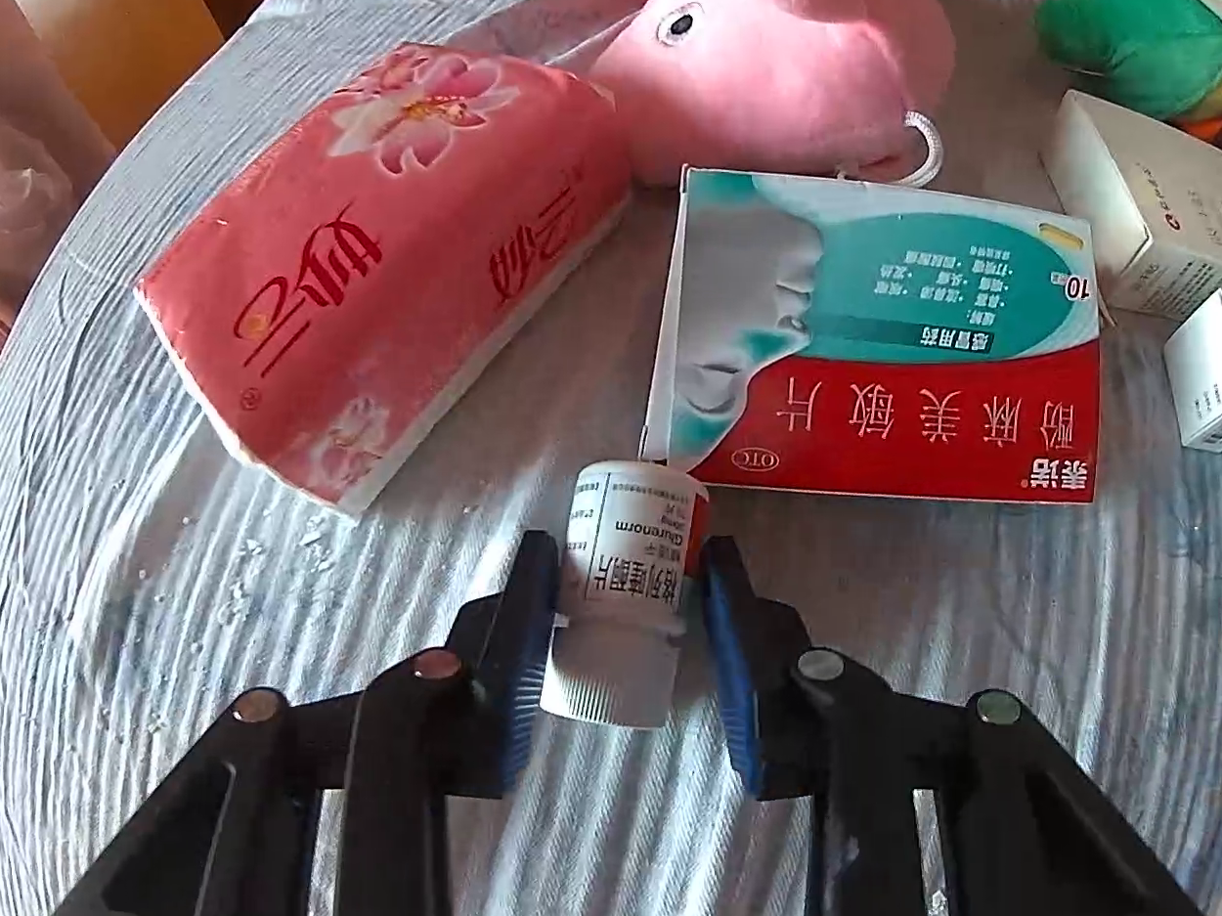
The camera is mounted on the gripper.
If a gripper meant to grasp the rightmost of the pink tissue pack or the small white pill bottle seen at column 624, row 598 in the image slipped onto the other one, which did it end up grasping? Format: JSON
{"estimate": "the pink tissue pack"}

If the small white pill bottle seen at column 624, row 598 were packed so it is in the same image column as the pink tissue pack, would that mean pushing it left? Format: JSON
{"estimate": "yes"}

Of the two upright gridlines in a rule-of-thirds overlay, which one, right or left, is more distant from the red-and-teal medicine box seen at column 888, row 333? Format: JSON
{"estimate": "left"}

